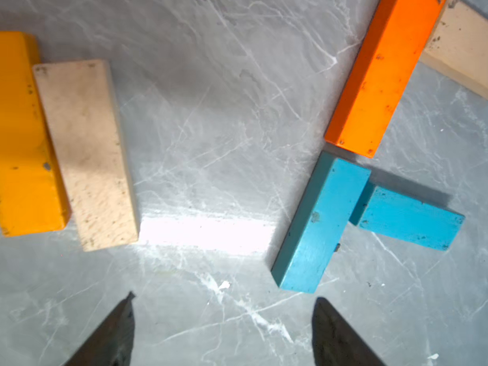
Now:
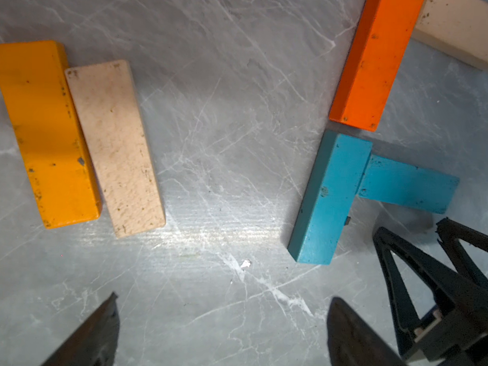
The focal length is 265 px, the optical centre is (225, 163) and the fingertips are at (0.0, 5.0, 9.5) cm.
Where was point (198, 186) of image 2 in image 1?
[178, 200]
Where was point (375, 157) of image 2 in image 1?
[378, 187]
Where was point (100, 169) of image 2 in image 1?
[68, 177]
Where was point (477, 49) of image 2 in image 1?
[487, 78]
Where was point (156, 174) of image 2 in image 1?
[131, 185]
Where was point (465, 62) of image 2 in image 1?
[474, 91]
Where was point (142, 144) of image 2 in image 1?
[116, 153]
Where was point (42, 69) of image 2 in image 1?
[7, 62]
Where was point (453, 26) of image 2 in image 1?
[465, 52]
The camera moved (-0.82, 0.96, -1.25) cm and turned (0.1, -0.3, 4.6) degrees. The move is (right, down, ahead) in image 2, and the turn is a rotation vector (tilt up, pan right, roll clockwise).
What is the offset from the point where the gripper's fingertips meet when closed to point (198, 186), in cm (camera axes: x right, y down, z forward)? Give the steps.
In image 1: (178, 200)
Lens distortion: small
Without the rotation = (178, 200) rotated by (-0.1, 0.3, -4.6) degrees = (183, 204)
Disparity in y = 204 - 186 = 18 px
Pixels from centre = 204 - 163 = 41 px
Depth = (focal length * move down - pixels from centre * move ahead) / disparity = (265 * 0.96 - 41 * (-1.25)) / 18 = (254.4 - (-51.25)) / 18 = 305.65 / 18 = 17.0 cm
Right of the camera = (x - centre x) * depth / focal length = (198 - 225) * 17.0 / 265 = -1.7 cm
Down from the camera = (y - centre y) * depth / focal length = (186 - 163) * 17.0 / 265 = 1.5 cm
From the fingertips = (right, down, depth) - fingertips = (-1.7, 1.5, 17.0) - (0.0, 5.0, 9.5) = (-1.7, -3.5, 7.5) cm
Between the fingers? no
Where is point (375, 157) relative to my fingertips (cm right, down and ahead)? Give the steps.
In image 1: (378, 187)
Lens distortion: small, but non-square pixels can throw off triangulation
Depth: about 18.0 cm
Right of the camera = (x - centre x) * depth / focal length = (375 - 225) * 18.0 / 265 = 10.2 cm
Down from the camera = (y - centre y) * depth / focal length = (157 - 163) * 18.0 / 265 = -0.4 cm
From the fingertips = (right, down, depth) - fingertips = (10.2, -0.4, 18.0) - (0.0, 5.0, 9.5) = (10.2, -5.4, 8.5) cm
Between the fingers? no
